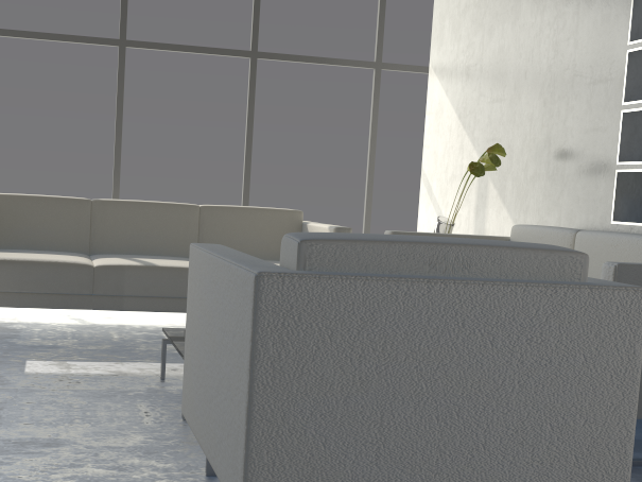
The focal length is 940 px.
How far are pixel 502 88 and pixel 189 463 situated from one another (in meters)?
3.38

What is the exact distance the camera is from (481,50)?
551 centimetres

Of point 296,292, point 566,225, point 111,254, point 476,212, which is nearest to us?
point 296,292

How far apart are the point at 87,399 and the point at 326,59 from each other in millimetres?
4490

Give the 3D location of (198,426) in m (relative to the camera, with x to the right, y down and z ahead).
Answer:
(-0.27, 0.41, 2.08)

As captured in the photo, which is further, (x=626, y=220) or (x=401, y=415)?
(x=626, y=220)

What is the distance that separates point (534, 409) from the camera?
1.74m

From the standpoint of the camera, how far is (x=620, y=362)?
5.84ft

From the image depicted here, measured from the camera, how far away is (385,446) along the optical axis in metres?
1.66

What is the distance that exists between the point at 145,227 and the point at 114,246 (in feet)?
0.63

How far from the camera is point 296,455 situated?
63.7 inches

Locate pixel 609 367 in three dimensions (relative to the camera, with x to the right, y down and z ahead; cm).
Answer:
(53, 24, 177)

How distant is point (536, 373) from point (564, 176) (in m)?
2.99

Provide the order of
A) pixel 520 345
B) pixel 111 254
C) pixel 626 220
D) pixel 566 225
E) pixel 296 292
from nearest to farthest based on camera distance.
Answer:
pixel 296 292 < pixel 520 345 < pixel 626 220 < pixel 566 225 < pixel 111 254

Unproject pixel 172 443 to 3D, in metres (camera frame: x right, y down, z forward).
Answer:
(-0.43, 0.58, 2.65)

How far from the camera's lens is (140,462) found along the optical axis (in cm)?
244

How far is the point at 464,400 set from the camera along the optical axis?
5.57ft

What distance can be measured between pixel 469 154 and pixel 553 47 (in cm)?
99

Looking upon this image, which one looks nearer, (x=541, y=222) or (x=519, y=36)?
(x=541, y=222)

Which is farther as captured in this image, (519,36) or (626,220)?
(519,36)

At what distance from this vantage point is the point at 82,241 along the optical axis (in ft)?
15.7

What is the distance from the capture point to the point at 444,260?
174 centimetres

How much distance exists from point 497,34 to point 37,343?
2993 mm
